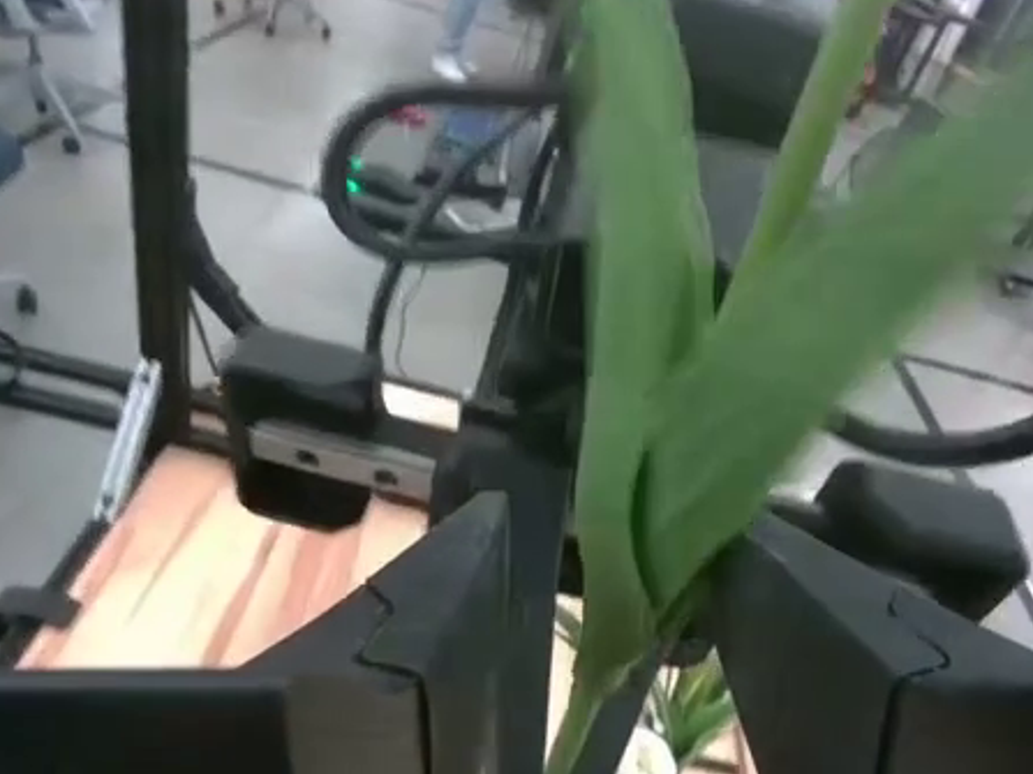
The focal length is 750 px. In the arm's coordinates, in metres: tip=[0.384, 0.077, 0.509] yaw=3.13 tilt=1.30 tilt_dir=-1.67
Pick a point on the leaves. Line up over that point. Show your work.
Leaves: pixel (719, 410)
Spot straight below the gripper: (513, 696)
Offset right in the image: about 0.001 m
Offset up in the image: about -0.011 m (as if seen from straight overhead; perspective puts the point's pixel above the landing spot)
Image right, in the arm's axes = (cos(yaw), sin(yaw)) = (cos(3.13), sin(3.13)) = (-1.000, 0.012)
Image up, in the arm's axes = (-sin(yaw), cos(yaw)) = (-0.012, -1.000)
Move = offset right * image right + offset up * image up = 0.001 * (-1.000, 0.012) + (-0.011) * (-0.012, -1.000) = (-0.001, 0.011) m
Target = tip + move = (0.384, 0.077) + (-0.001, 0.011) = (0.383, 0.088) m
Distance to move = sqrt((-0.001)^2 + 0.011^2) = 0.011 m
Lined up already (within 0.02 m)? 0.011 < 0.02, so yes
